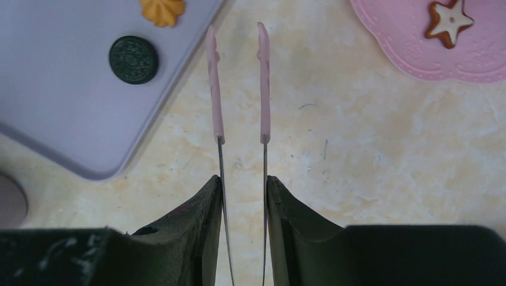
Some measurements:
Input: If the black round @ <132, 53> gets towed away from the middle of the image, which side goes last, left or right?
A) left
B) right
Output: B)
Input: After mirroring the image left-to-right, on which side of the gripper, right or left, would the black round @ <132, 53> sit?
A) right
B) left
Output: A)
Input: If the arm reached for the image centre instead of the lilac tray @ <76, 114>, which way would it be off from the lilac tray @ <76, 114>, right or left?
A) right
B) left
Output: A)
